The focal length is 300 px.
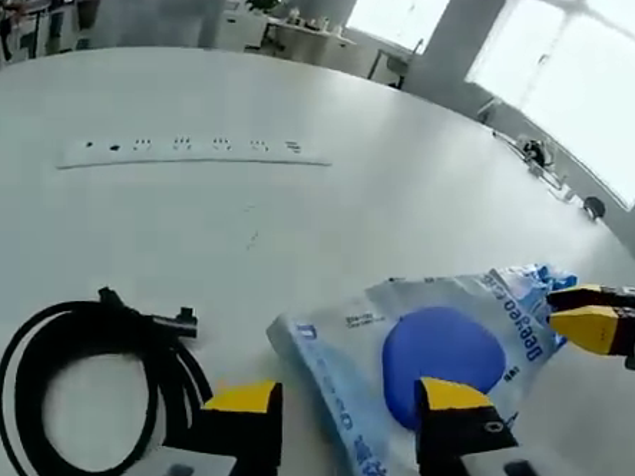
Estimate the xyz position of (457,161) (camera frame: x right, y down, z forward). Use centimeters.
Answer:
(27.4, -15.5, 53.9)

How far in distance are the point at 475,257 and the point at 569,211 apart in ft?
2.550

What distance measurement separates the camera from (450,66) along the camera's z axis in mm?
2312

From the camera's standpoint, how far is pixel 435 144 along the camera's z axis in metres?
0.566

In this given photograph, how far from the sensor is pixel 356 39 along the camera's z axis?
11.245 feet

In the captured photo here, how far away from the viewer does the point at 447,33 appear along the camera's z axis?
88.72 inches

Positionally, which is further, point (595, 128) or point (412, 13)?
point (412, 13)

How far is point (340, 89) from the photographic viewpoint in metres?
0.650

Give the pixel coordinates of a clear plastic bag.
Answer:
(343,383)

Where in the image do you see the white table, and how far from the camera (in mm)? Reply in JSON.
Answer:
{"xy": [313, 212], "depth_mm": 258}

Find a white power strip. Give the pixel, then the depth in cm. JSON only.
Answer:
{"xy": [192, 151], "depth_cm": 27.3}

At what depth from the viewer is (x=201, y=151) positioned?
27.7cm

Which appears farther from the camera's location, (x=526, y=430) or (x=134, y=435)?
(x=526, y=430)

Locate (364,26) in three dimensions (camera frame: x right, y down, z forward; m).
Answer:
(0.554, -2.876, 3.332)

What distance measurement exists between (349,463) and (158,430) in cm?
8.7

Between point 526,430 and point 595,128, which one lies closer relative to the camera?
point 526,430

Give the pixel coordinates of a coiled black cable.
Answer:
(96, 397)

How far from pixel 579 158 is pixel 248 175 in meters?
2.296

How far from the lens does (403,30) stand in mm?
2794

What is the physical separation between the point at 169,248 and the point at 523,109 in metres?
2.574

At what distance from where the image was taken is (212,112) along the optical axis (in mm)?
353
